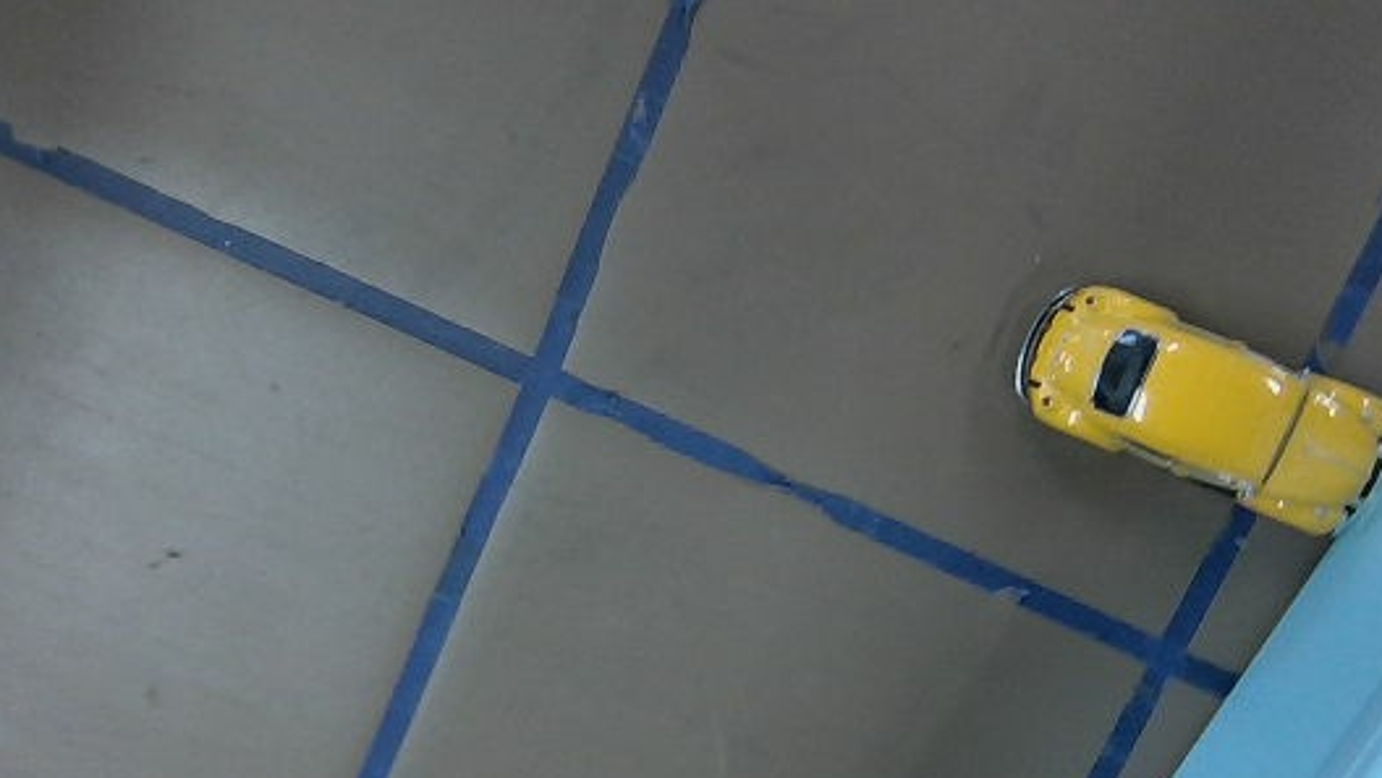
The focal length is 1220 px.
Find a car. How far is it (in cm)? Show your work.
Pixel: (1116, 373)
Endpoints: (1030, 335), (1379, 479)
Size in pixels = sqrt((1379 - 1030)**2 + (479 - 335)**2) = 378 px
Actual size ~ 12.0 cm
Distance from the camera = focal length * actual size / size in pixels = 1220 * 12.0 / 378 = 38.7 cm
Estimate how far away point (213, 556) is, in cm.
42.5
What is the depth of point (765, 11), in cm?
38.6
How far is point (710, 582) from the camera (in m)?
0.42
